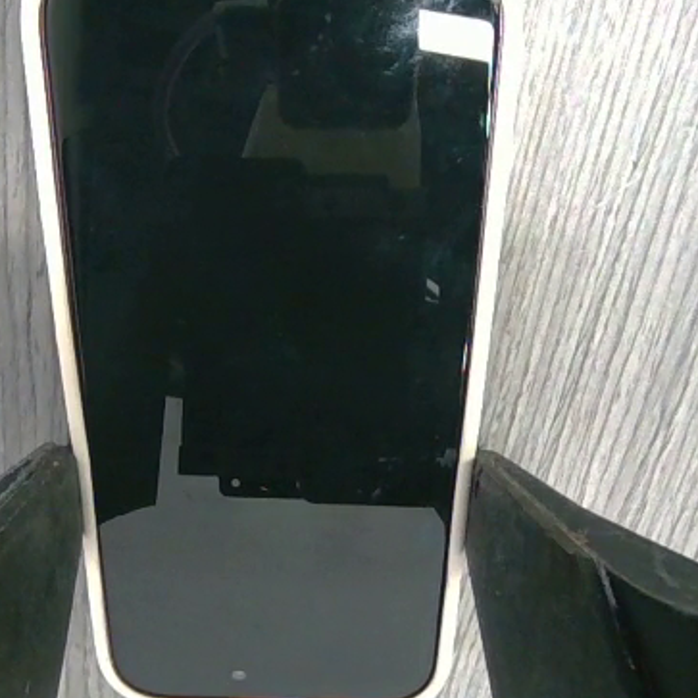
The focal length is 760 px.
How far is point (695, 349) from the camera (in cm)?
14.1
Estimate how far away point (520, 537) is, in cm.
10.3
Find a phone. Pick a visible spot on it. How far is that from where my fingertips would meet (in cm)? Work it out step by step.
Where the fingertips would meet: at (275, 466), depth ≈ 14.9 cm
Phone: at (272, 99), depth ≈ 11.2 cm
Forward = object depth - fingertip depth = 11.2 - 14.9 = -3.7 cm
Right of the fingertips ≈ 0.0 cm
Down from the fingertips ≈ -5.9 cm
Straight-line distance = √(forward² + right² + down²) = √((-3.7)² + 0.0² + (-5.9)²) = 7.0 cm
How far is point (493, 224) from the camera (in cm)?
11.9
